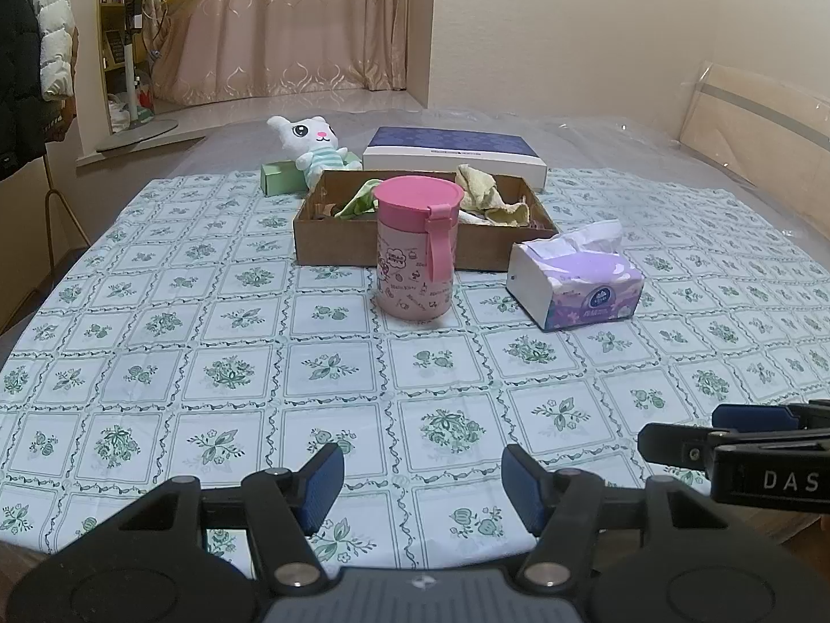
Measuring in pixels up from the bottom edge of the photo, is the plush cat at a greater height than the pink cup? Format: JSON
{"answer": "yes"}

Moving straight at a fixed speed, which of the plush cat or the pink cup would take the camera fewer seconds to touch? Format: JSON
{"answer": "the pink cup"}

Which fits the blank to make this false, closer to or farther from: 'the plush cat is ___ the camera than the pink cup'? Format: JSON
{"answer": "closer to"}

